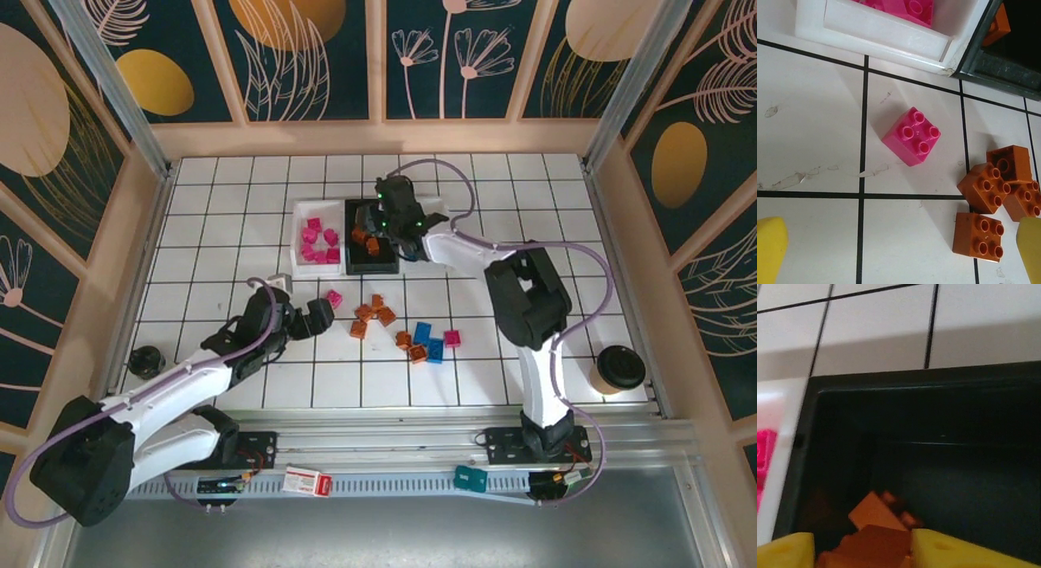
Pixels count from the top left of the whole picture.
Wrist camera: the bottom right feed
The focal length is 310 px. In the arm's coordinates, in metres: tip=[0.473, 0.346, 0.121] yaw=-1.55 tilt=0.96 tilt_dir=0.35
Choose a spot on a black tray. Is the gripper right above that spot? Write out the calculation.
Black tray: at (933, 374)
Where the gripper would land: (937, 559)
Offset right in the image ≈ 0.023 m
Offset up in the image ≈ 0.069 m
Image right, in the arm's axes = (cos(yaw), sin(yaw)) = (cos(-1.55), sin(-1.55)) = (0.021, -1.000)
Image up, in the arm's axes = (-sin(yaw), cos(yaw)) = (1.000, 0.021)
Move = offset right × image right + offset up × image up = 0.023 × (0.021, -1.000) + 0.069 × (1.000, 0.021) = (0.069, -0.022) m
Goal = tip + move = (0.473, 0.346) + (0.069, -0.022) = (0.542, 0.324) m
Length of the move = √(0.069² + (-0.022)²) = 0.072 m
Lined up (within 0.02 m)? 0.072 ≥ 0.02, so no
